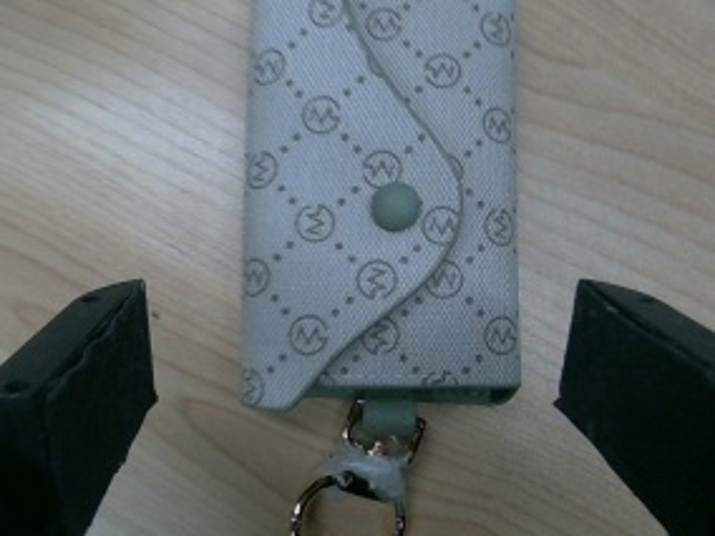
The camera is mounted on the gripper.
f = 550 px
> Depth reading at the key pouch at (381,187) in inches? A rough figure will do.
5 in
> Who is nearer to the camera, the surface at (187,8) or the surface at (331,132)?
the surface at (331,132)
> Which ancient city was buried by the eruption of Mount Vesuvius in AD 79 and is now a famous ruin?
Pompeii
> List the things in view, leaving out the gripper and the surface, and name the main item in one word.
Pouch
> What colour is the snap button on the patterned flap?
The snap button is green.
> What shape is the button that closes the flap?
The button is round.
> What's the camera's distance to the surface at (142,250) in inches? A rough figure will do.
6 in
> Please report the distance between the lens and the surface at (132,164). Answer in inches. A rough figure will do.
6 in
